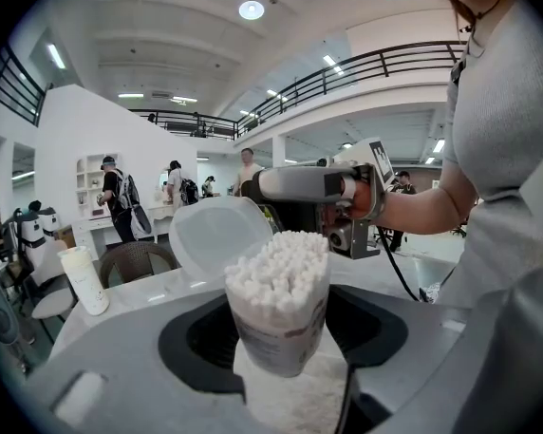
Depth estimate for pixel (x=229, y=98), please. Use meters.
It's 5.250 meters away.

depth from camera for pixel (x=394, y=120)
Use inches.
About 87.9 inches.

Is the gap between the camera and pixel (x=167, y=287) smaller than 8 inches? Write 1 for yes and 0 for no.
0

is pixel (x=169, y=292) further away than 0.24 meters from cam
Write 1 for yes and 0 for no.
1

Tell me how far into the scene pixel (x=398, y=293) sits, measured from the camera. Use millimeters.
About 292 millimeters from the camera.

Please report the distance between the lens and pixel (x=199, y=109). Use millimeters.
6113 millimeters.

